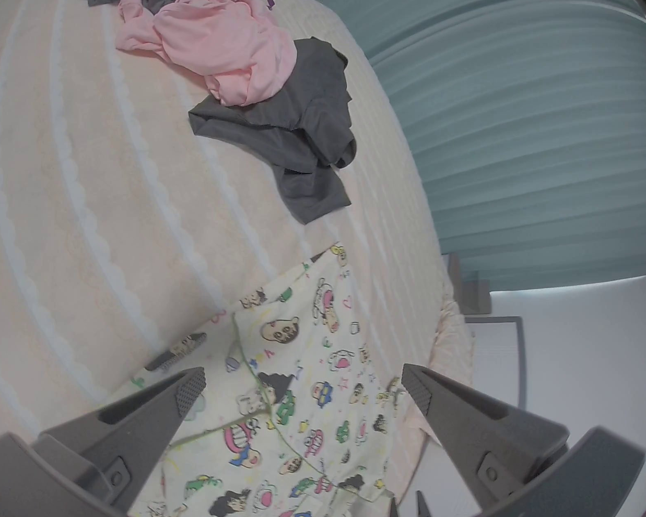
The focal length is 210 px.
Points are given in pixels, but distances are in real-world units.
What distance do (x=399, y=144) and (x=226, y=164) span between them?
0.83 meters

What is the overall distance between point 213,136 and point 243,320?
0.23m

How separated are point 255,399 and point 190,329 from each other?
12.0 centimetres

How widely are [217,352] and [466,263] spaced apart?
1.76 metres

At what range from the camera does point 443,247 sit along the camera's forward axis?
4.892 feet

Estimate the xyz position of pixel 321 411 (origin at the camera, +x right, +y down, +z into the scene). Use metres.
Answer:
(0.003, 0.247, 0.295)

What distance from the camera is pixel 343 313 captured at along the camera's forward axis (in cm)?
35.2

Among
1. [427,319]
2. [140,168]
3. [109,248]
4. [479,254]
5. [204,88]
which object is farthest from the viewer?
[479,254]

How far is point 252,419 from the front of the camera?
8.09 inches

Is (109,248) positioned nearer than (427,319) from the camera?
Yes

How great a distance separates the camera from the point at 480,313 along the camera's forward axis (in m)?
1.23

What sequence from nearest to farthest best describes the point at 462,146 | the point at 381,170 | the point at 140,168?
the point at 140,168, the point at 381,170, the point at 462,146

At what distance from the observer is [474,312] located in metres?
1.26

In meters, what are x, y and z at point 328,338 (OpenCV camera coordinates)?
(0.009, 0.126, 0.321)

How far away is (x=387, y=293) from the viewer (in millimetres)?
515

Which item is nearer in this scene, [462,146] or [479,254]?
[462,146]

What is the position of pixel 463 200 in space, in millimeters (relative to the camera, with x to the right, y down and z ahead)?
(900, -372, 1208)

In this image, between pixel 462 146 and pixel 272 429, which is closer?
pixel 272 429

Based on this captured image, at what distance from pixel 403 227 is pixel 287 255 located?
49.3 centimetres

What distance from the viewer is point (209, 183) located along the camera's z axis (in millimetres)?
216

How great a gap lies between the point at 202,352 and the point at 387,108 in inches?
42.20

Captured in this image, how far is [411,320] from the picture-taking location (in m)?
0.64

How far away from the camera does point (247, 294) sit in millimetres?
235
